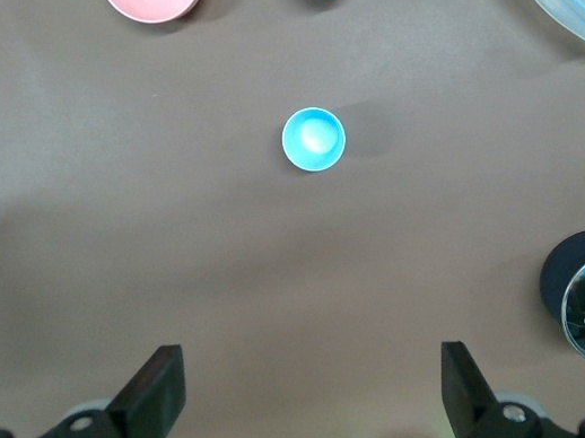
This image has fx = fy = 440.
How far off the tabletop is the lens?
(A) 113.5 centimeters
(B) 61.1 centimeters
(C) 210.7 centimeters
B

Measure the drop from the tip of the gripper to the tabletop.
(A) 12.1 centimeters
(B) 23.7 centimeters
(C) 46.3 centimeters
C

